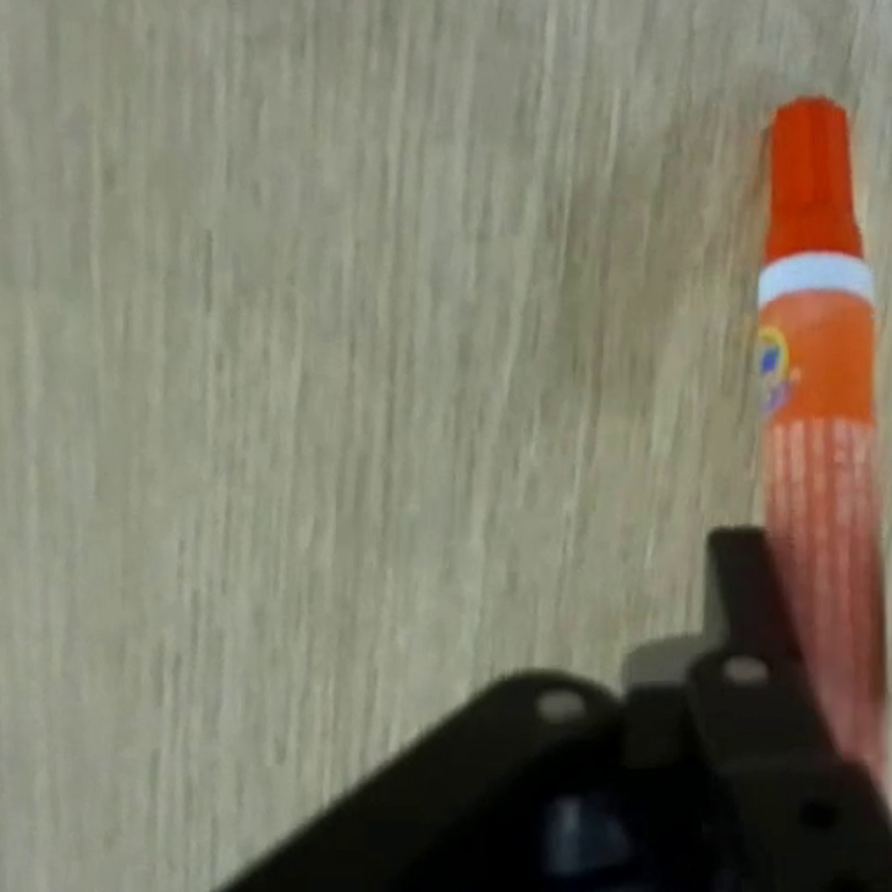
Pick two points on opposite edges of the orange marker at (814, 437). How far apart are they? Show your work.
Physical span ≈ 1.4 cm
Opposite edges: (763, 440), (876, 435)
Span in the image = √((876 - 763)² + (440 - 435)²) = 113 px
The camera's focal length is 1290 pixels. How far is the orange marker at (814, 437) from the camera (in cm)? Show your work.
Distance = focal length × physical span / span in the image = 1290 × 1.4 / 113 = 16.0 cm
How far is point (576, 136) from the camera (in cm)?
18.8
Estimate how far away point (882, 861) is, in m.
0.092
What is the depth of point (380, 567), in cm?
20.6
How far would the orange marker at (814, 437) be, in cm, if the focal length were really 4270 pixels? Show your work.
Distance = focal length × physical span / span in the image = 4270 × 1.4 / 113 = 52.9 cm
